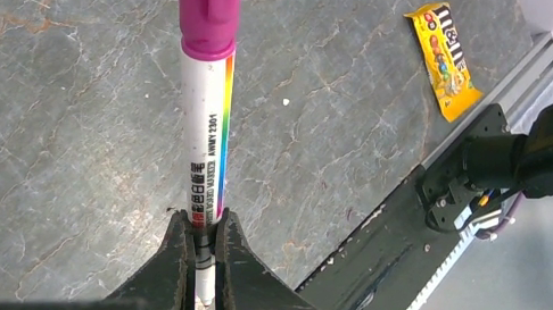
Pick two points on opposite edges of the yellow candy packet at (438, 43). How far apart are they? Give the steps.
True span ≈ 13.3 cm
Endpoints: (425, 6), (464, 110)
Apparent span = sqrt((464 - 425)^2 + (110 - 6)^2) = 111 px
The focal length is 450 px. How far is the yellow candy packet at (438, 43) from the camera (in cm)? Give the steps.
Distance = focal length * true span / apparent span = 450 * 13.3 / 111 = 53.9 cm
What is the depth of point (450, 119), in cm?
52.7
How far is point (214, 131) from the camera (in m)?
0.100
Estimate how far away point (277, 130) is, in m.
0.406
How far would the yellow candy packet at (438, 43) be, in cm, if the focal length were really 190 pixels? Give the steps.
Distance = focal length * true span / apparent span = 190 * 13.3 / 111 = 22.8 cm
